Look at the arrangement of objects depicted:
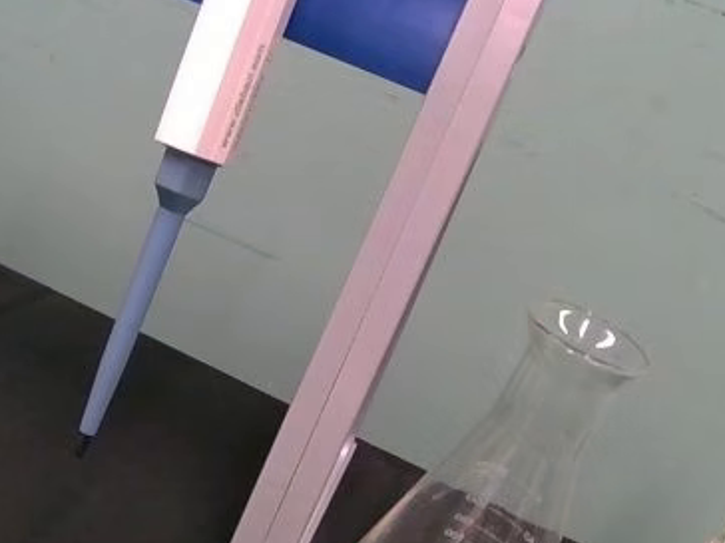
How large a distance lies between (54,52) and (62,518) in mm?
539

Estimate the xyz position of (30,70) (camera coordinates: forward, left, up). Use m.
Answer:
(0.729, 0.315, 0.191)

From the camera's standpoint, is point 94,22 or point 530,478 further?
point 94,22

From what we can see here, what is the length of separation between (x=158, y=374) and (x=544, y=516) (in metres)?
0.24

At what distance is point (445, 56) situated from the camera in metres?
0.24

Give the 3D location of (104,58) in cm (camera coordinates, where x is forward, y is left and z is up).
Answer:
(70.8, 23.6, 19.4)

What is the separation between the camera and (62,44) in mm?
714

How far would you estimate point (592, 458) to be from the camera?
665 mm

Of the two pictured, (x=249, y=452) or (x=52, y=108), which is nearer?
(x=249, y=452)

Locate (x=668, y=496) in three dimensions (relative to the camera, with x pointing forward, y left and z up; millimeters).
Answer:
(658, -251, -187)

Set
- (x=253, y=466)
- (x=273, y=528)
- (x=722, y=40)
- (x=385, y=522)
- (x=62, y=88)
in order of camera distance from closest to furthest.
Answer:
(x=273, y=528), (x=385, y=522), (x=253, y=466), (x=722, y=40), (x=62, y=88)

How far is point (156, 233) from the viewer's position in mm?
247

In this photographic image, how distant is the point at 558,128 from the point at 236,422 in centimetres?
34.9

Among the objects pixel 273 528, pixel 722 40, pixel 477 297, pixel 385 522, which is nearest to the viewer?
pixel 273 528

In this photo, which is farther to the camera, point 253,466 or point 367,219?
point 367,219

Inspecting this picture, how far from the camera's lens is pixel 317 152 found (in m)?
0.68

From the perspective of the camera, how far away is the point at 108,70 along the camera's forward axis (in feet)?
2.33

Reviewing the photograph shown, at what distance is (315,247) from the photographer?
702 millimetres

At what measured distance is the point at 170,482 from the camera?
1.144 feet

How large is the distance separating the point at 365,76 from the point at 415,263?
0.43m

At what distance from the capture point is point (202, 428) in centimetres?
39.6

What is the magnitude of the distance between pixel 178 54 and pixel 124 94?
0.07m

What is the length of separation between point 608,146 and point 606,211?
49mm
